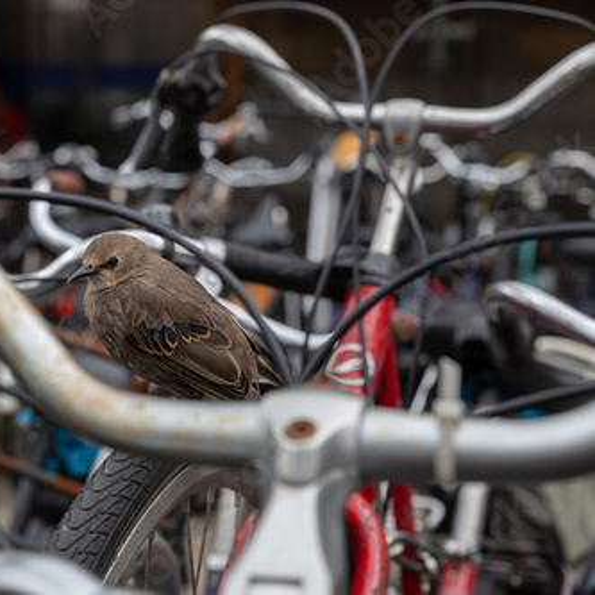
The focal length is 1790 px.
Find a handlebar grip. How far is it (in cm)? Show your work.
Location: (272, 268)
Edge pixels: (226, 256), (317, 279)
Size in the image = sqrt((317 - 226)^2 + (279 - 256)^2) = 94 px
Physical size: about 7.1 cm
Distance from the camera = focal length * physical size / size in the image = 1790 * 7.1 / 94 = 135.2 cm
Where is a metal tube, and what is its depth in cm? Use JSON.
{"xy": [45, 347], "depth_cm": 77.5}
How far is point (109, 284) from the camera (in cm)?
106.9
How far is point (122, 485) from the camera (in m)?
1.094
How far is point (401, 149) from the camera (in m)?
1.507
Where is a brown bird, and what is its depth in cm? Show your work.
Location: (167, 324)
Edge pixels: (83, 256), (258, 397)
Size in the image = sqrt((258 - 83)^2 + (397 - 256)^2) = 225 px
Physical size: about 13.4 cm
Distance from the camera = focal length * physical size / size in the image = 1790 * 13.4 / 225 = 106.6 cm
